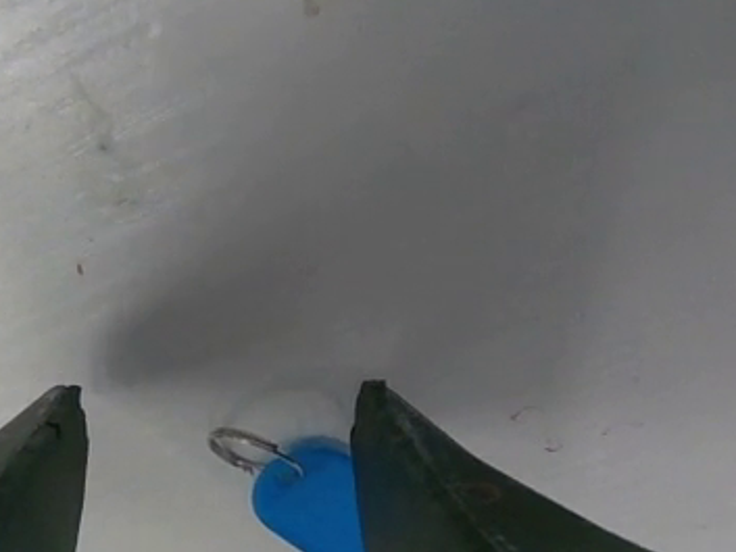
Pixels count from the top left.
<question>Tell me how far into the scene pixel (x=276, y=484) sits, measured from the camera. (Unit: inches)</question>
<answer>6.4 inches</answer>
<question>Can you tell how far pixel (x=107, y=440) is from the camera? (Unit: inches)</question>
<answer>6.3 inches</answer>
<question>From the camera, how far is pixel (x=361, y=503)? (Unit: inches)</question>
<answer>5.3 inches</answer>
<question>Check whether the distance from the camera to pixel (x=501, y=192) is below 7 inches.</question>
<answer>Yes</answer>
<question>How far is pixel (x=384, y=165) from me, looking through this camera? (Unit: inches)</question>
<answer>5.3 inches</answer>
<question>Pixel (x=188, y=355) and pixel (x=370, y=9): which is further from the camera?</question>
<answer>Pixel (x=188, y=355)</answer>
